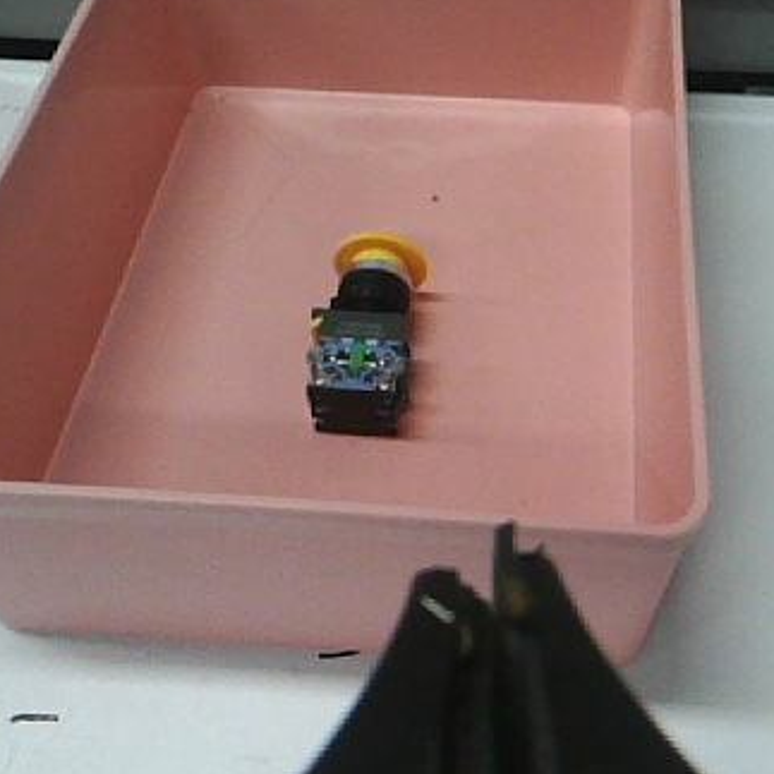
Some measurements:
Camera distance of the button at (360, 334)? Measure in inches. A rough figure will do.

The button at (360, 334) lies at roughly 17 in from the camera.

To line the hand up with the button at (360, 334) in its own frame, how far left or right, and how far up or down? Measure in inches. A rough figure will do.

To line the gripper up with the button at (360, 334) in its own frame, it should move 2 in to the left and 3 in down.

